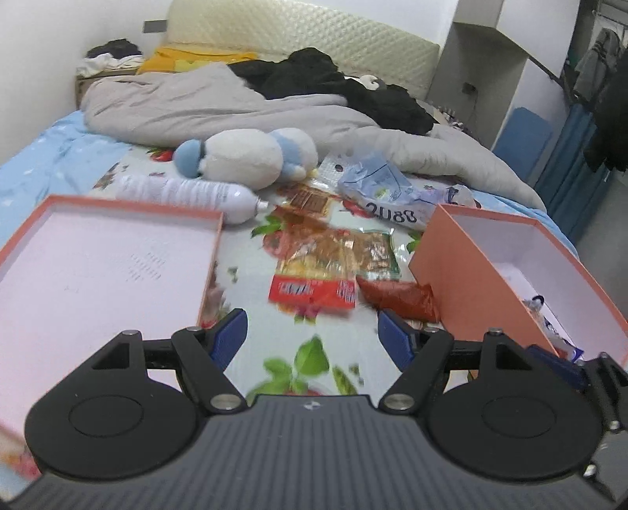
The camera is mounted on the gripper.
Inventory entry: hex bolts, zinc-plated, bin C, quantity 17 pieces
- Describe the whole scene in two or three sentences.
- A bed is covered with a floral sheet, with a grey blanket and dark clothing piled near the padded headboard. A plush toy, a pale purple bottle-like item, several plastic packets and an open orange box lie on it, with a shallow orange-edged tray or lid to the left. Dark gripper parts with blue pads show along the bottom edge.
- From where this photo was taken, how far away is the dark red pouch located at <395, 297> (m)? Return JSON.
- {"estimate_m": 0.357}
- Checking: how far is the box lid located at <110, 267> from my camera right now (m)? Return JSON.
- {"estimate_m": 0.309}
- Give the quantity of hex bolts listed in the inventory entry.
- 17 pieces
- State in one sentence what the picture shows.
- The picture shows a gripper's view of a bed with packets, a plush toy and an open orange box spread over it.
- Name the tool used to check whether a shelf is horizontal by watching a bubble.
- A spirit level
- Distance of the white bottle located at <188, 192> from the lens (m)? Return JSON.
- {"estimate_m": 0.389}
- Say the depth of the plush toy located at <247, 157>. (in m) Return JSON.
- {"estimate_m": 0.422}
